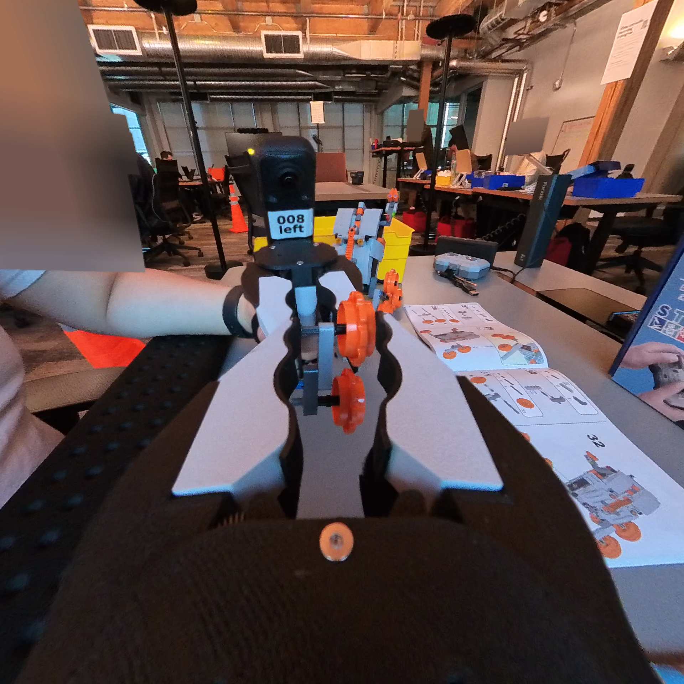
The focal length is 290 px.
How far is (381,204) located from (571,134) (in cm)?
550.6

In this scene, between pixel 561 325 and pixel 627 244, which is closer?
pixel 561 325

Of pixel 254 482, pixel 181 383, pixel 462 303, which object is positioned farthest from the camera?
pixel 462 303

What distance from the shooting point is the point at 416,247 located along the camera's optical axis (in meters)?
3.354

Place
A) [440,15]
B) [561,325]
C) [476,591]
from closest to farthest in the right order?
[476,591], [561,325], [440,15]

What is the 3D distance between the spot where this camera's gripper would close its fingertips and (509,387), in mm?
226

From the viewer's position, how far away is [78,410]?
0.429 meters

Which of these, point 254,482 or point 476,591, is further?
point 254,482

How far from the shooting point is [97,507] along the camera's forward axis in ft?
0.589

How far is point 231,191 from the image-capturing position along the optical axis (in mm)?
4659

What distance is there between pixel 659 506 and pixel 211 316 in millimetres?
417

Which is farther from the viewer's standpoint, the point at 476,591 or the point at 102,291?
the point at 102,291

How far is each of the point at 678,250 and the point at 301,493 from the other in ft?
1.194

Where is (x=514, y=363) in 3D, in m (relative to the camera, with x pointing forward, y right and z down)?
(0.325, 0.195, 0.025)

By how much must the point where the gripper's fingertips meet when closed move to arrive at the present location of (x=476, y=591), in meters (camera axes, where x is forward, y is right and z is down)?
(-0.109, 0.022, 0.052)

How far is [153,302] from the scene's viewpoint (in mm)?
338

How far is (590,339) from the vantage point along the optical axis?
0.376 metres

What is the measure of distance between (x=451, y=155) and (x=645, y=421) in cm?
406.8

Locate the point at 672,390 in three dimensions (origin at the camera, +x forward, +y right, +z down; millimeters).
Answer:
(252, 289, 42)

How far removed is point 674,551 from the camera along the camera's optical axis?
17.0cm

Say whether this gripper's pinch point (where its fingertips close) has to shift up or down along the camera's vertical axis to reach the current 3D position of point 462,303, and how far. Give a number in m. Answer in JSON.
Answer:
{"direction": "up", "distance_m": 0.051}

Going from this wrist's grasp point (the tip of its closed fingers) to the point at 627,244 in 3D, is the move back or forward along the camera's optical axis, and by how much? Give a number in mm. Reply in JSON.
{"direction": "forward", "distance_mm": 2186}

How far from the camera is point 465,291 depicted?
1.727 ft

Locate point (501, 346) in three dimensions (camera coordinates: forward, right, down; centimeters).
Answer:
(33.7, 18.7, 0.5)

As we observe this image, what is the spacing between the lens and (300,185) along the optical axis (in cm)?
22.9

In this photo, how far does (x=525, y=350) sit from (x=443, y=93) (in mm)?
3286

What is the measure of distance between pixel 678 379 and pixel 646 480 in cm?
10.5
